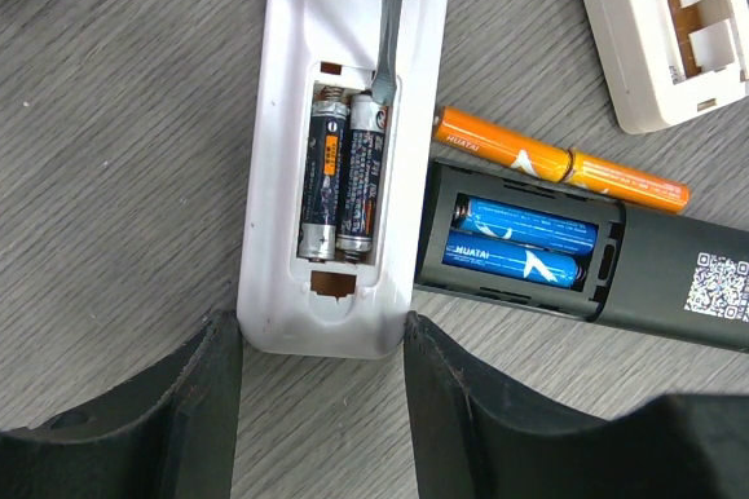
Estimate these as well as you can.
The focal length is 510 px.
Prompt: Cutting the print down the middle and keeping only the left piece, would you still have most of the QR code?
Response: No

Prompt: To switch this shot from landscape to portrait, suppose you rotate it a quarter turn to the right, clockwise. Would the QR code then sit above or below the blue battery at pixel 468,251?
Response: Below

